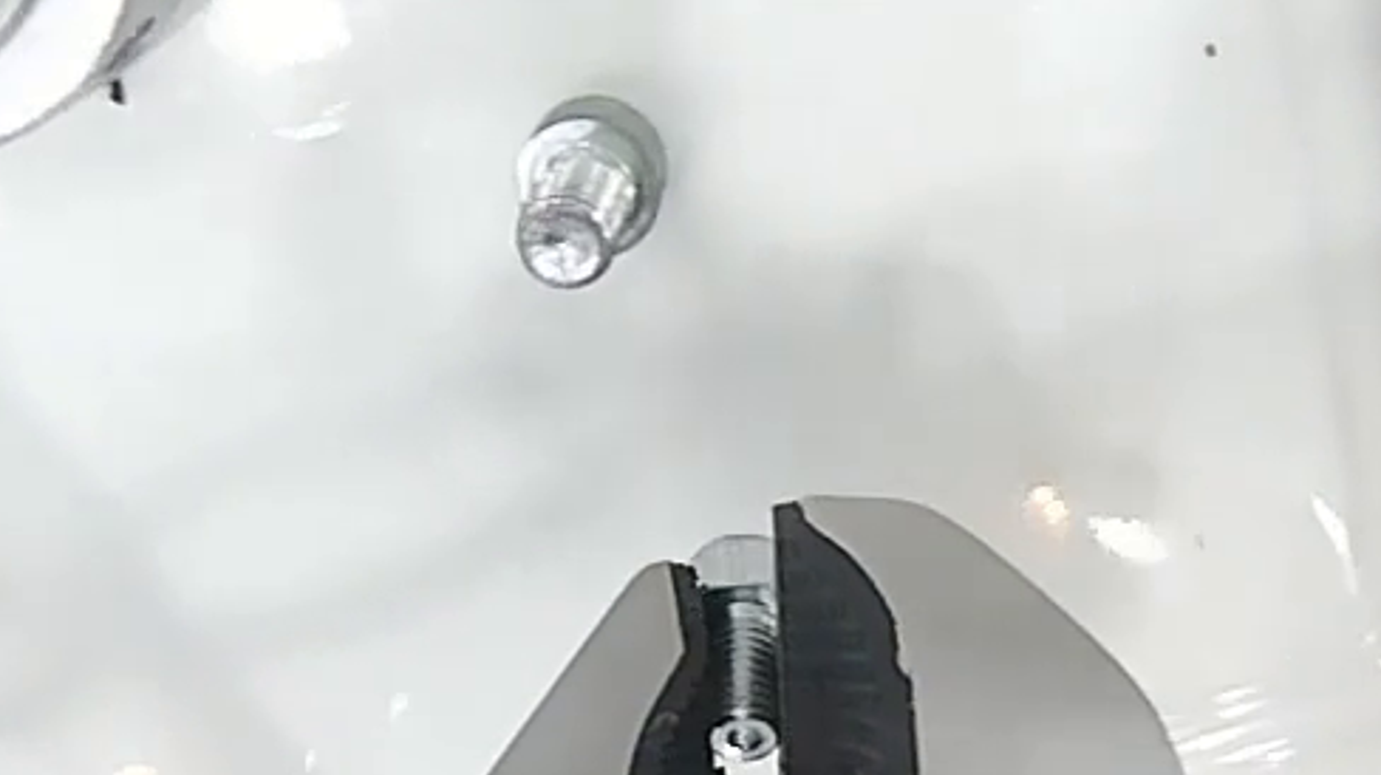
**Question:** Compared to 24 mm, is the loose bolt at (590, 190) wider?
**Answer:** no

**Question:** How far does the camera sit from the loose bolt at (590, 190)?
**Answer:** 117 mm

**Question:** distance the tiny bolt at (751, 671) and the loose bolt at (590, 190)
**Answer:** 44 mm

